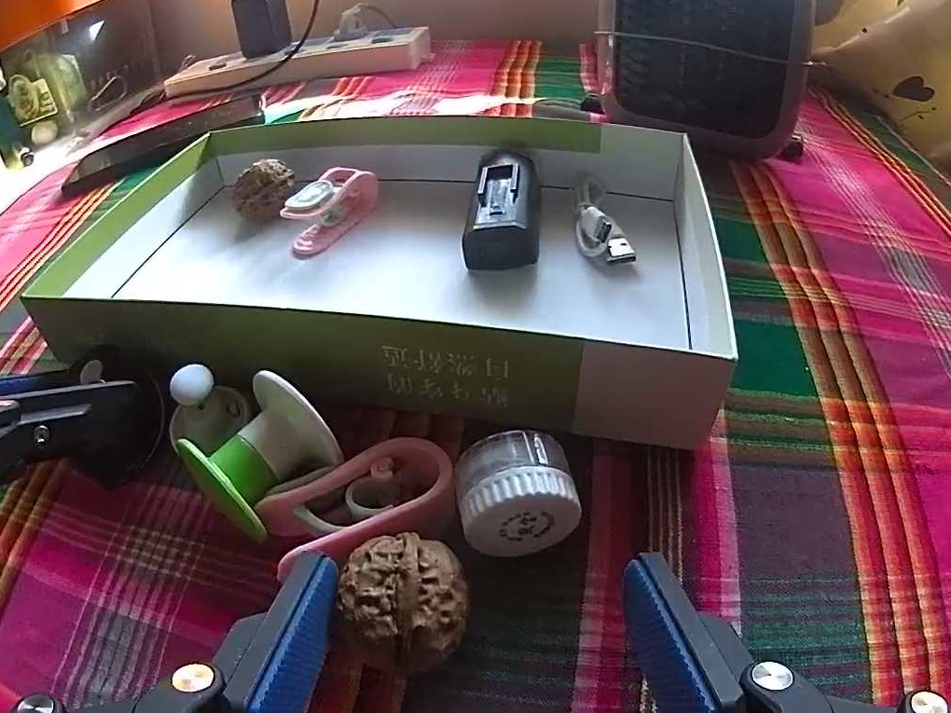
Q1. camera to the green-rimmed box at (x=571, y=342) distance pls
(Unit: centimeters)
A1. The green-rimmed box at (x=571, y=342) sits about 12.9 cm away.

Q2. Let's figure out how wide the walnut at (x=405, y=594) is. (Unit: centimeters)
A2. Maybe 2.6 cm.

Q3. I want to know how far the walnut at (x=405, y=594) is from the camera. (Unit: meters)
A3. It's about 0.106 m away.

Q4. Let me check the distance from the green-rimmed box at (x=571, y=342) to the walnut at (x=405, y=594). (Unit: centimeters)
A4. About 6.6 cm, straight-line.

